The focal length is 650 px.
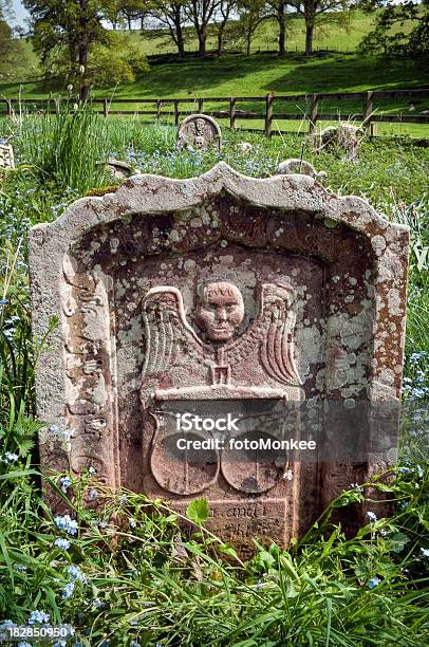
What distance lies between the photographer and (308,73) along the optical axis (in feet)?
117

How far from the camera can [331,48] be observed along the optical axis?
43.2 m

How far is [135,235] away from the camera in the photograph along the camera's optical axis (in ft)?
7.09

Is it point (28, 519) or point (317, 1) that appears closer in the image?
point (28, 519)

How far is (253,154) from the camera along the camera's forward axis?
8625 mm

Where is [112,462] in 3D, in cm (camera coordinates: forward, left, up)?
(234, 37, -50)

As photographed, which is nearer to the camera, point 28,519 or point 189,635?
point 189,635

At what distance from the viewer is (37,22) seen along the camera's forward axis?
2616 centimetres

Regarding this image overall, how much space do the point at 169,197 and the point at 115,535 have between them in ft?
3.86

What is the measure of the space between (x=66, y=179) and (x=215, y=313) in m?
3.63

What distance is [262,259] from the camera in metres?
2.23

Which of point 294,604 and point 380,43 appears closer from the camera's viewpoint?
point 294,604

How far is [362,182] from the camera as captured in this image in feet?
19.5

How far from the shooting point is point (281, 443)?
236 centimetres

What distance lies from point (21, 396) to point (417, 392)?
1512 mm

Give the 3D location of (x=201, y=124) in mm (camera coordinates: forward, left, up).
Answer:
(10734, 218, 3282)

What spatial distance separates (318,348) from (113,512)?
93cm

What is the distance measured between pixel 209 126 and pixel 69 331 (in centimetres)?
924

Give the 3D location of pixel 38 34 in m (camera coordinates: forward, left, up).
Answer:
(25.20, 6.81, 11.18)

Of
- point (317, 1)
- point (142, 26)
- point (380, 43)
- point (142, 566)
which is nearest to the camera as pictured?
point (142, 566)

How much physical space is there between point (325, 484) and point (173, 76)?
131ft

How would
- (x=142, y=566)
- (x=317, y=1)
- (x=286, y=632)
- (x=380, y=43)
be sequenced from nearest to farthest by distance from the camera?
1. (x=286, y=632)
2. (x=142, y=566)
3. (x=380, y=43)
4. (x=317, y=1)

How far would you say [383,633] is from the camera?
170 centimetres
